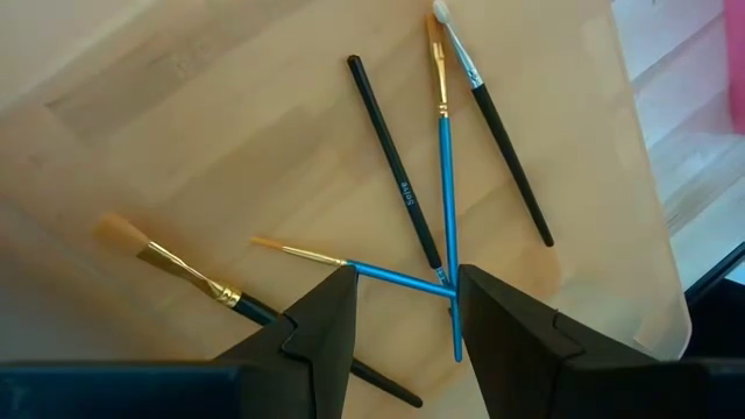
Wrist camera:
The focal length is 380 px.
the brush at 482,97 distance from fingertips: 3.8 in
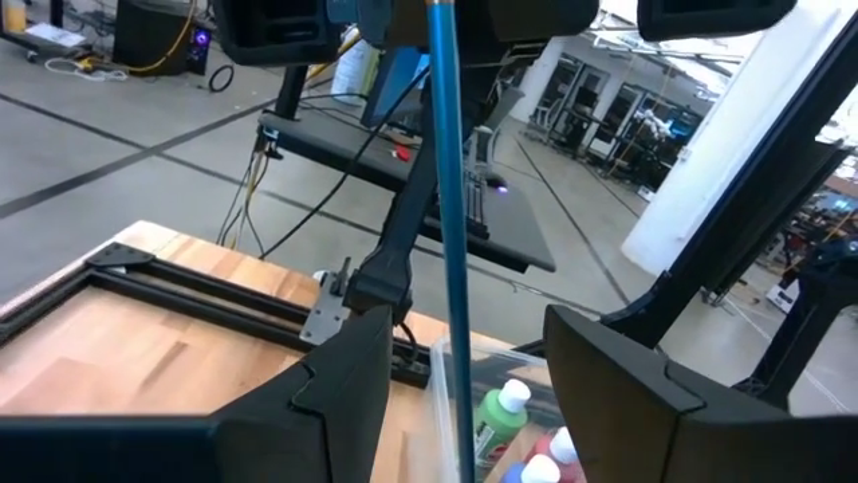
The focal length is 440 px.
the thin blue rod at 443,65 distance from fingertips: 2.4 in
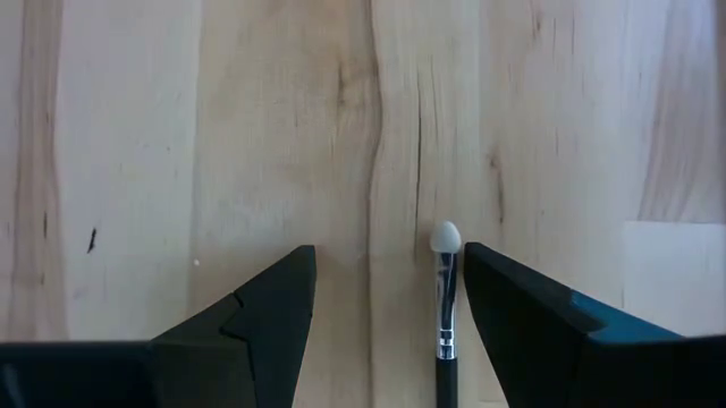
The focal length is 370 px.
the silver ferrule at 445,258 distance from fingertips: 0.6 in
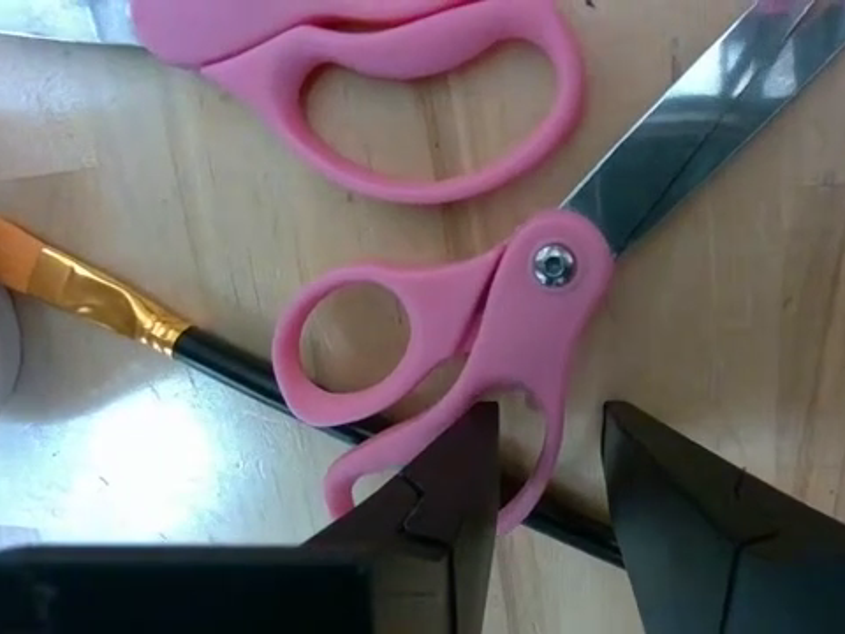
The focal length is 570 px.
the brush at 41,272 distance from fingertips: 4.7 in
